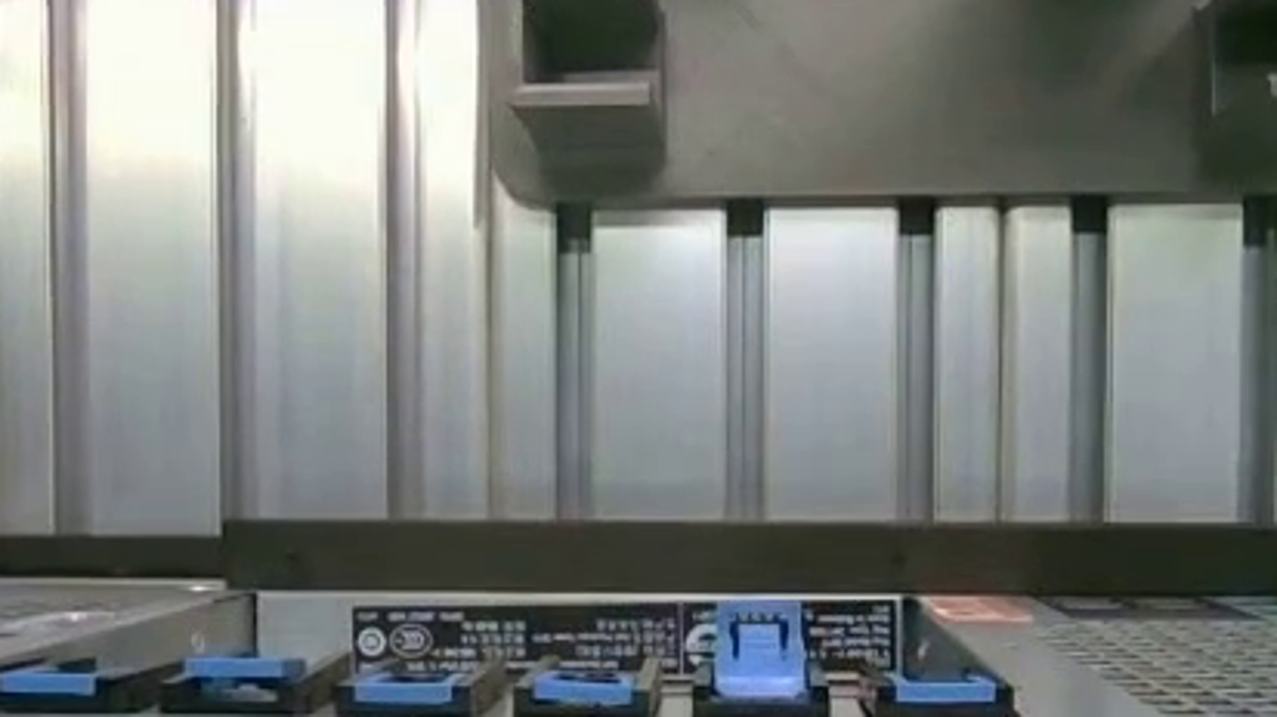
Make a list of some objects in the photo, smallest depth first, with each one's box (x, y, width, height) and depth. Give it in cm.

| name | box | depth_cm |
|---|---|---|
| blue and black clip | [334, 661, 173, 56] | 13.8 |
| blue and black clip | [161, 652, 191, 65] | 13.8 |

